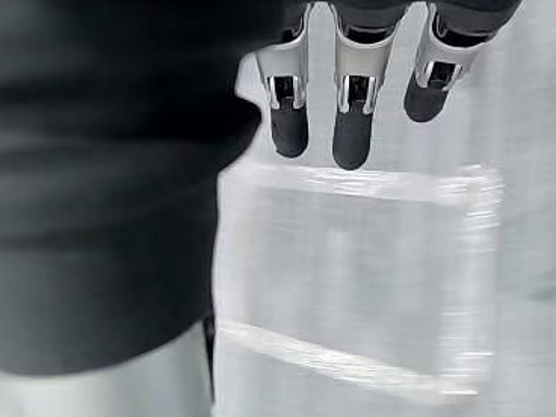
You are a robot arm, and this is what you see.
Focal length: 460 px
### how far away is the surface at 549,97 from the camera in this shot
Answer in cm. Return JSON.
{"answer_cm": 47.0}

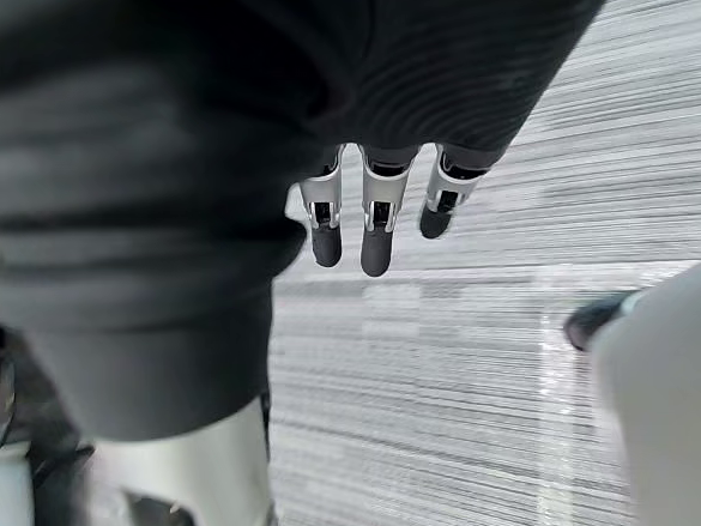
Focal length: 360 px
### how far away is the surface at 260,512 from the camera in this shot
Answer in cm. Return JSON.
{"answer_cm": 5.8}

